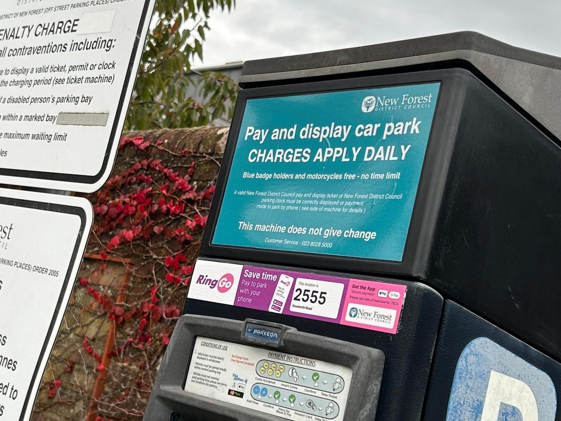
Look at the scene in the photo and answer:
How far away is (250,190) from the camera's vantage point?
1.86 metres

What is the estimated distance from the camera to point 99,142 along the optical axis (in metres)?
1.40

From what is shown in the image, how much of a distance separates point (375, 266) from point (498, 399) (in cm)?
37

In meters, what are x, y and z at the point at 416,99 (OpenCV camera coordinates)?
(0.24, -0.20, 1.64)

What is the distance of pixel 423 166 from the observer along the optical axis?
1579 millimetres

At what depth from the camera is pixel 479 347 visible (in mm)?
1642

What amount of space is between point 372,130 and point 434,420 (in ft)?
1.75

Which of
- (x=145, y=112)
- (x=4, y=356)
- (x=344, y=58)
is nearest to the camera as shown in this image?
(x=4, y=356)

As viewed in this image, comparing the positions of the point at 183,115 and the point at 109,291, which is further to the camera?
the point at 183,115

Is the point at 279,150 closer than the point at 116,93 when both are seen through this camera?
No

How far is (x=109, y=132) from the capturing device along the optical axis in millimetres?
1398

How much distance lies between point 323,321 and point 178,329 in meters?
0.36

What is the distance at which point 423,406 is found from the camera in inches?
59.6

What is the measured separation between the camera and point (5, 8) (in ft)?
5.80

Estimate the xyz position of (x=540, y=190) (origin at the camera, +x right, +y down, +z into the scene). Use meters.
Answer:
(0.51, -0.04, 1.81)

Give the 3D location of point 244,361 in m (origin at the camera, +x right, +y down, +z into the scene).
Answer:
(-0.07, 0.29, 1.70)

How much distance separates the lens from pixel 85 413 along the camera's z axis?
3977 mm

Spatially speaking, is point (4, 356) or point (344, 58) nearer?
point (4, 356)

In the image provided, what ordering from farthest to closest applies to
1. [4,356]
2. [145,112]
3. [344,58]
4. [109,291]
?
[145,112]
[109,291]
[344,58]
[4,356]

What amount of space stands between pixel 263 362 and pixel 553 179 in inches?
27.4

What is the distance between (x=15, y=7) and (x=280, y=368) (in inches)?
34.1

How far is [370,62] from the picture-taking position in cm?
174

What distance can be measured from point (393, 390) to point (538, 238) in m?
0.51
